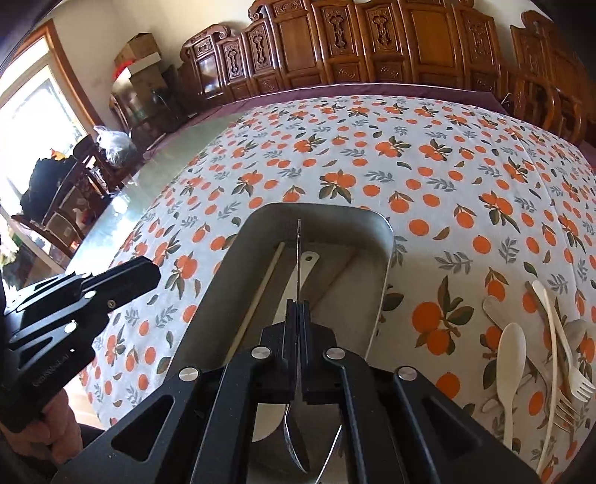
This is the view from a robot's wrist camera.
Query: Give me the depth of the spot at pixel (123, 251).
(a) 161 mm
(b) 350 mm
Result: (b) 350 mm
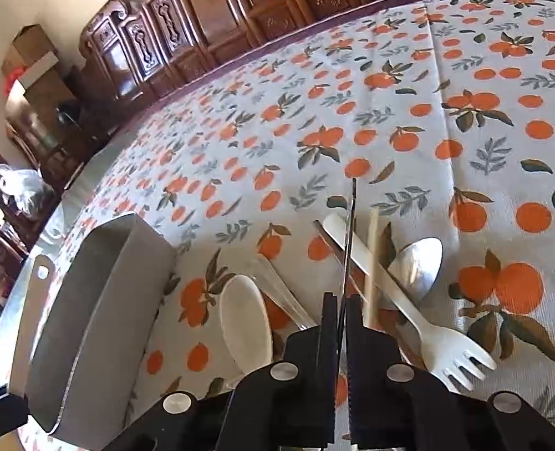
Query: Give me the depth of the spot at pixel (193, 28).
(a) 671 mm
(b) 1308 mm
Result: (b) 1308 mm
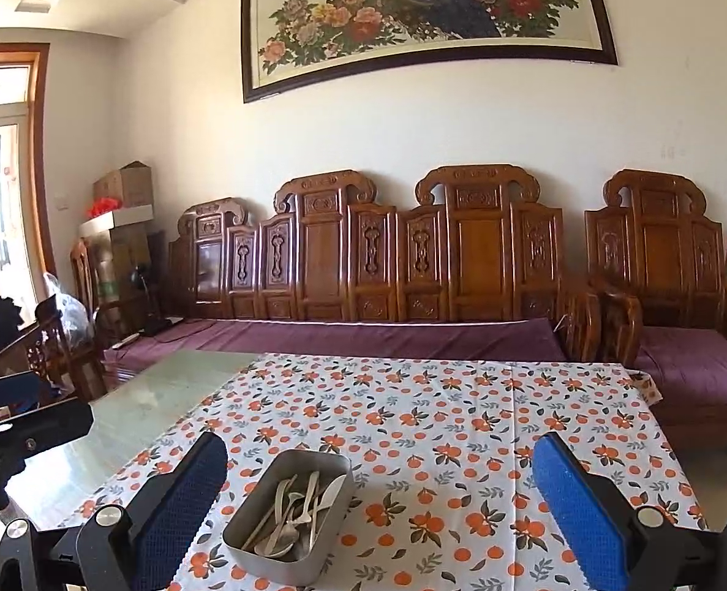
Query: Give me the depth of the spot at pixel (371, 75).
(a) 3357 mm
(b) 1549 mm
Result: (b) 1549 mm
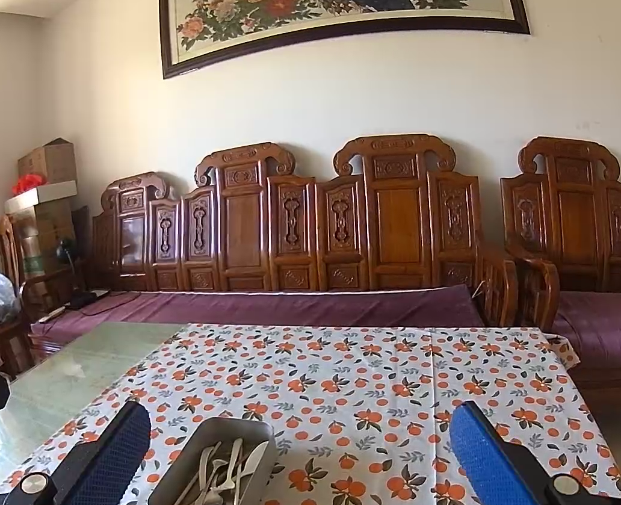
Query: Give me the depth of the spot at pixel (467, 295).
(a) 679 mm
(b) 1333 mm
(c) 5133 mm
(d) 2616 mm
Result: (b) 1333 mm
